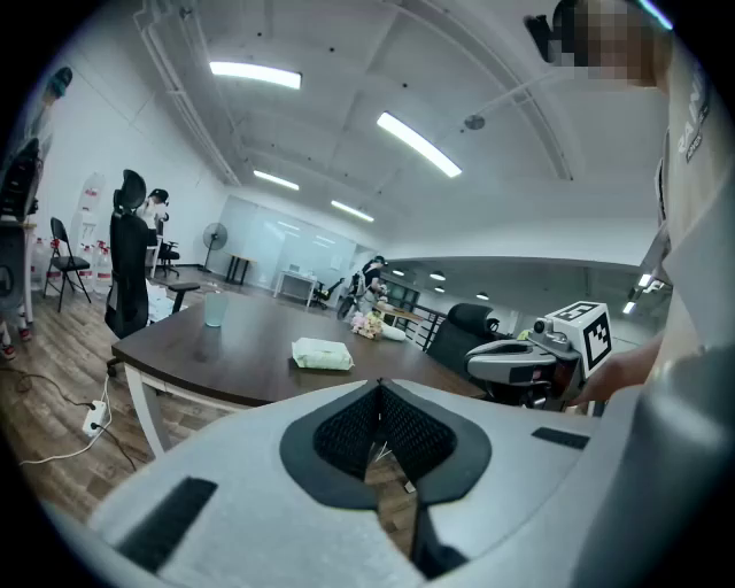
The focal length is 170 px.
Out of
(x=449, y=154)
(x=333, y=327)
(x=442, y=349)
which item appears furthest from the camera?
(x=449, y=154)

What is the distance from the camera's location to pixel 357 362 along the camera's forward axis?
625 millimetres

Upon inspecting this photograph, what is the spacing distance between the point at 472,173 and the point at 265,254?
17.770 ft

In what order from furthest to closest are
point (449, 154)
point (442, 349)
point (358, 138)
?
point (358, 138)
point (449, 154)
point (442, 349)

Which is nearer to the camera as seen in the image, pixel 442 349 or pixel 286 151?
pixel 442 349

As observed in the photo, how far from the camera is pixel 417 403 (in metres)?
0.07

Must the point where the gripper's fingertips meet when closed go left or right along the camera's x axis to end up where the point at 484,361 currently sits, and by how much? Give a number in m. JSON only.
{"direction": "right", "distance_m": 0.114}

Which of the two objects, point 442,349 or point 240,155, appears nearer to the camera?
point 442,349

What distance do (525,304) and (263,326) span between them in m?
5.11

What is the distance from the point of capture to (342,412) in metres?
0.07

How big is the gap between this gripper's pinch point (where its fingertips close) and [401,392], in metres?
0.02

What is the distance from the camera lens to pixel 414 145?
1.66m

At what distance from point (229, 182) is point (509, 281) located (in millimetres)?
8528

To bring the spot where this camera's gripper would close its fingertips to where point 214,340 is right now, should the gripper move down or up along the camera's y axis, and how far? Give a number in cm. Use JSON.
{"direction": "down", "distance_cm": 8.0}

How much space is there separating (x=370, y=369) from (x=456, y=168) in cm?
241.1

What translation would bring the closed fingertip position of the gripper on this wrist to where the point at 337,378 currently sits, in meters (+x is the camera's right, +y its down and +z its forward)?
(-0.113, 0.193, 0.361)

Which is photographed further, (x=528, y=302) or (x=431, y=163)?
(x=528, y=302)

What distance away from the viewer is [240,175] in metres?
3.88

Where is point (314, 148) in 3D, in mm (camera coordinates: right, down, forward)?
(-1378, -3396, 3242)

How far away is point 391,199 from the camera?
4.45 metres

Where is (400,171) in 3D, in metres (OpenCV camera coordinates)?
(0.587, -2.665, 3.304)

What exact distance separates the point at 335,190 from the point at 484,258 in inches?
172.13

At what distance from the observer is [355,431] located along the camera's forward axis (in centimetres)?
7.7

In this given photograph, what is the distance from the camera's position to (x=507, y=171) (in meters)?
2.05

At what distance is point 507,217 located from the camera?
7.347ft

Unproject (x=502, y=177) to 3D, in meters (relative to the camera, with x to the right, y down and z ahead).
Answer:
(2.188, -1.980, 2.209)

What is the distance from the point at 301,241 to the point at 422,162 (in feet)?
12.67
